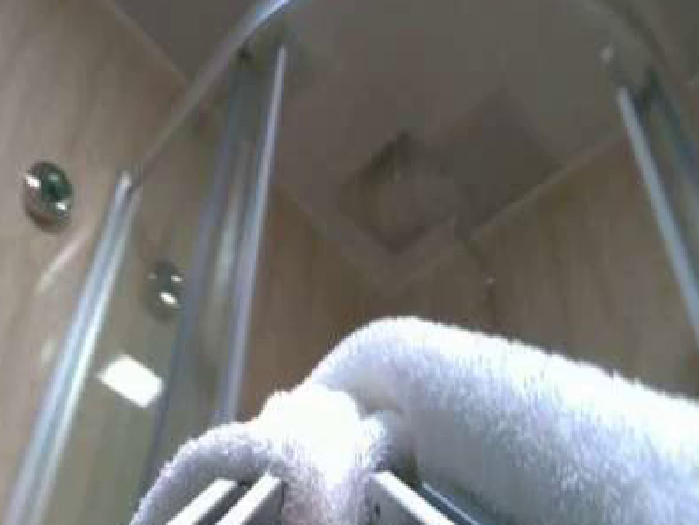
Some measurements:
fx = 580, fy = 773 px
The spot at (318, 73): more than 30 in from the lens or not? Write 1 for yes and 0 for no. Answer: 1
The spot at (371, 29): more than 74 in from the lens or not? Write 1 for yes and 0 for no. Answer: 0
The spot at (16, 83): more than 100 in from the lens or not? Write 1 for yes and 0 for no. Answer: 0
